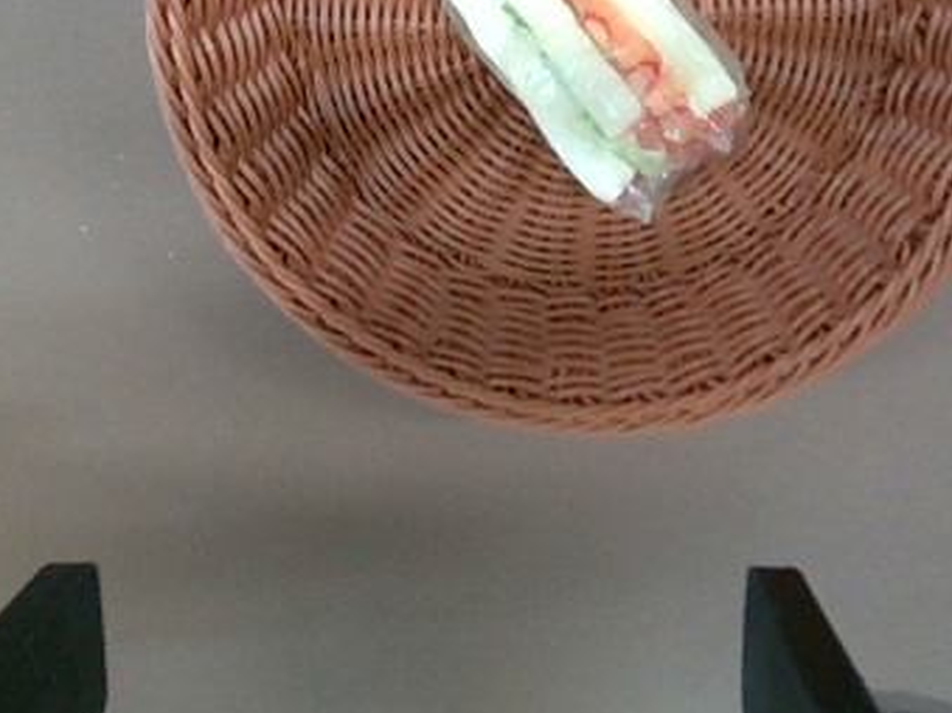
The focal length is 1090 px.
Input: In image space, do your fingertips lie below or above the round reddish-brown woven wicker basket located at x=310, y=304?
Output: below
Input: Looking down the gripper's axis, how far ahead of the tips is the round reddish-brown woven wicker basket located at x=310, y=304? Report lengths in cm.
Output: 22.3 centimetres
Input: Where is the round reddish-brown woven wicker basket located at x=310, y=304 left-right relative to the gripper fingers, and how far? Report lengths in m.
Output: left 0.058 metres
